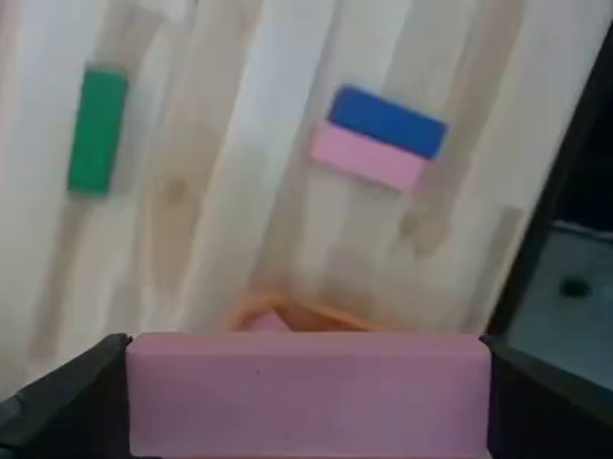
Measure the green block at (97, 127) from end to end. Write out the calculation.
True size ~ 7.1 cm
Endpoints: (87, 194), (107, 72)
Size in the image = sqrt((107 - 87)**2 + (194 - 72)**2) = 124 px
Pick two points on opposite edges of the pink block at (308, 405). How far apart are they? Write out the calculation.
True size ~ 2.5 cm
Endpoints: (308, 333), (308, 454)
Size in the image = 454 - 333 = 121 px
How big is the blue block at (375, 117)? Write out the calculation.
True size ~ 7.6 cm
Endpoints: (335, 102), (442, 143)
Size in the image = sqrt((442 - 335)**2 + (143 - 102)**2) = 115 px
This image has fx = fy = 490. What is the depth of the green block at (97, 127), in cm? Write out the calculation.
Distance from the camera = focal length * true size / size in the image = 490 * 7.1 / 124 = 28.1 cm
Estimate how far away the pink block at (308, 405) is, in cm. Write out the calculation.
Distance from the camera = focal length * true size / size in the image = 490 * 2.5 / 121 = 10.1 cm
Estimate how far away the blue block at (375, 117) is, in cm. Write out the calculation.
Distance from the camera = focal length * true size / size in the image = 490 * 7.6 / 115 = 32.4 cm
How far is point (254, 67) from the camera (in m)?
0.298
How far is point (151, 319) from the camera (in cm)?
32.8
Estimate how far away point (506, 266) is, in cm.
35.9
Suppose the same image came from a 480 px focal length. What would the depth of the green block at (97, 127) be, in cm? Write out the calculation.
Distance from the camera = focal length * true size / size in the image = 480 * 7.1 / 124 = 27.5 cm
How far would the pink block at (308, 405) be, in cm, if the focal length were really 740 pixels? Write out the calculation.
Distance from the camera = focal length * true size / size in the image = 740 * 2.5 / 121 = 15.3 cm
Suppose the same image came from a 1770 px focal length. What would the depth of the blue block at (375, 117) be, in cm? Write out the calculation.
Distance from the camera = focal length * true size / size in the image = 1770 * 7.6 / 115 = 117.0 cm
